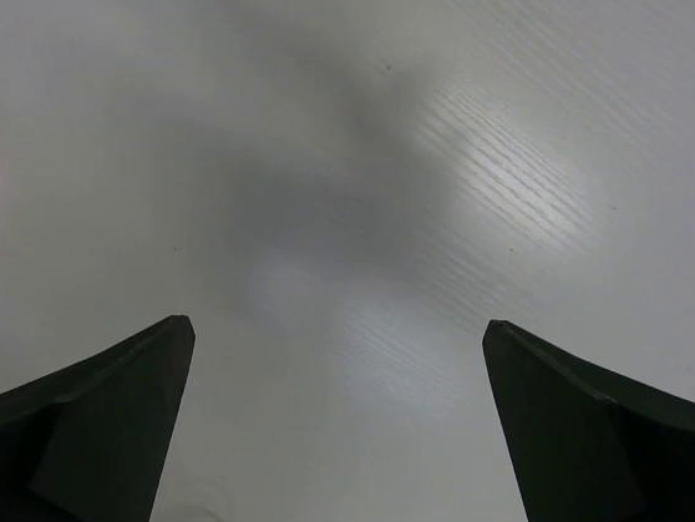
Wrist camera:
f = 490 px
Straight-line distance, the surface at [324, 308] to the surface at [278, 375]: 5.2 cm.
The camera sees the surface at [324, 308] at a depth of 27.1 cm.
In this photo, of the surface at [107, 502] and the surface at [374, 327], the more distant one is the surface at [374, 327].
